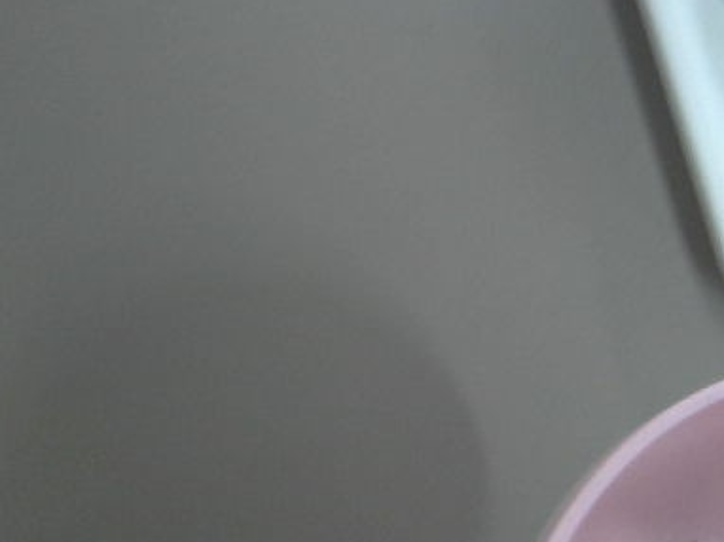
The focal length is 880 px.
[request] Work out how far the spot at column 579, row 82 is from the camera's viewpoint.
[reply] 31.2 cm
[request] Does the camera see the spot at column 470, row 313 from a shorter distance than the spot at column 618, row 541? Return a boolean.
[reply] False
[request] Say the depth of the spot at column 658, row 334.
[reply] 30.6 cm
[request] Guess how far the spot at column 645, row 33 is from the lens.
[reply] 32.0 cm
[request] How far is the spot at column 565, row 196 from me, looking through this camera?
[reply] 30.6 cm
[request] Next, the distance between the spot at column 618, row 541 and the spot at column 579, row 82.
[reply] 17.1 cm
